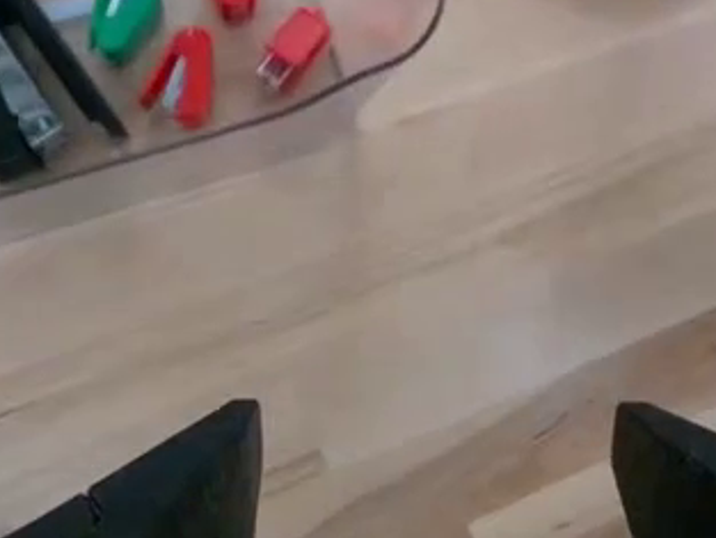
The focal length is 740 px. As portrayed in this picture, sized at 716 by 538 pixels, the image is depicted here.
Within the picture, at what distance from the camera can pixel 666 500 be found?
0.288 ft

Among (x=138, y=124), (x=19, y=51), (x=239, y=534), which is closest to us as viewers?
(x=239, y=534)

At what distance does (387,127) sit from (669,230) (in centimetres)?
14.5

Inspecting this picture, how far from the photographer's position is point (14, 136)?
28.5cm

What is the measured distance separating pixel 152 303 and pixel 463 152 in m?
0.155

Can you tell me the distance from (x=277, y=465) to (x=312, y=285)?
7.9cm

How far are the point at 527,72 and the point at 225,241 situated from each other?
164mm

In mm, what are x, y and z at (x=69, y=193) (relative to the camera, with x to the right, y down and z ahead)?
(-122, -31, 317)

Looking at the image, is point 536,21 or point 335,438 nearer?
point 335,438

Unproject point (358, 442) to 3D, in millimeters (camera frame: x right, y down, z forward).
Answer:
(0, 76, 319)

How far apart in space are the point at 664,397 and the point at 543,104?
150 mm

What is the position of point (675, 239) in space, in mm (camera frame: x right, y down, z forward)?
(154, -14, 356)

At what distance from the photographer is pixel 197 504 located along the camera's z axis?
2.98 inches

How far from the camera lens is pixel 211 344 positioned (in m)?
0.316

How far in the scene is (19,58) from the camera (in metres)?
0.297

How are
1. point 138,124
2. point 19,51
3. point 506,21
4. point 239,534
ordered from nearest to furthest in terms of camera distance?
point 239,534
point 19,51
point 138,124
point 506,21

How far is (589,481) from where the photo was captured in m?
0.332

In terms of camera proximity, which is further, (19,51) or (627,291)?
(627,291)

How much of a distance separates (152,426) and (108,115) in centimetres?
12.7

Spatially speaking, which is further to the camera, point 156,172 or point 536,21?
point 536,21

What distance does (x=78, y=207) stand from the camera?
317 millimetres

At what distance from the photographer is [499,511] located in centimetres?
32.4

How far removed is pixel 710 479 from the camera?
0.255 feet
